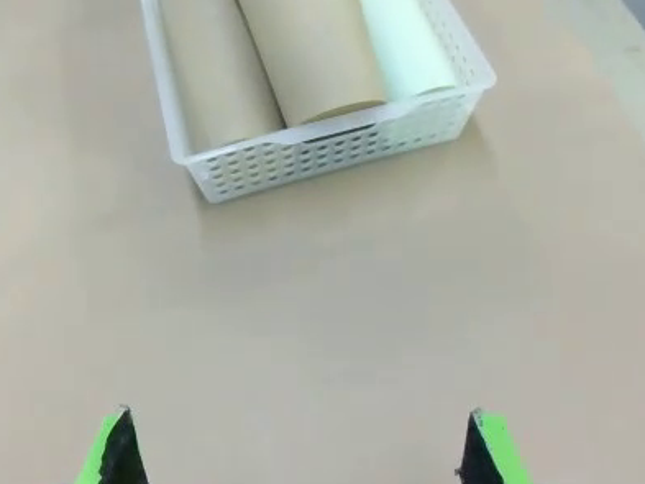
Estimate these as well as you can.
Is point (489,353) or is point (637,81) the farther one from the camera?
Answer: point (637,81)
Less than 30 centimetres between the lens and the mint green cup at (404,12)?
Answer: No
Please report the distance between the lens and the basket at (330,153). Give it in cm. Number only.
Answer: 39.3
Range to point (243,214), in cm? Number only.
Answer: 41.0
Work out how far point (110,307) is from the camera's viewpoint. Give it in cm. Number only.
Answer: 38.1
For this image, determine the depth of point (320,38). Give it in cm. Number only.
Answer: 34.4
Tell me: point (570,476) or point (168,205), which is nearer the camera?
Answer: point (570,476)
